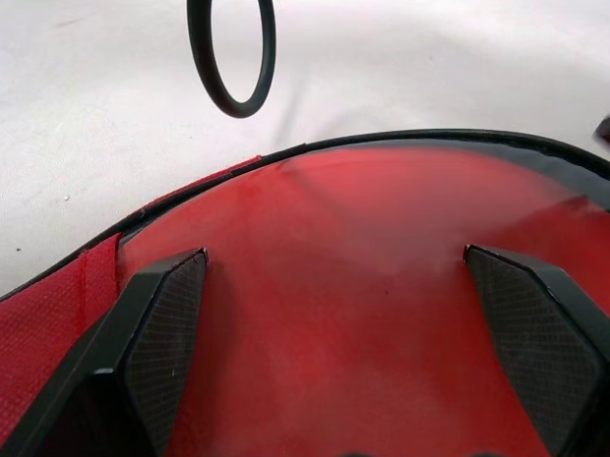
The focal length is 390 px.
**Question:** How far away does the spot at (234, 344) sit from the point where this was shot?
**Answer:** Around 91 millimetres.

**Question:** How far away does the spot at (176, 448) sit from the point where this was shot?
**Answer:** Around 76 millimetres.

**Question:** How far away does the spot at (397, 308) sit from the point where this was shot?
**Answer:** Around 97 millimetres.

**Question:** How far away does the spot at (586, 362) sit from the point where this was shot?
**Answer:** Around 61 millimetres.

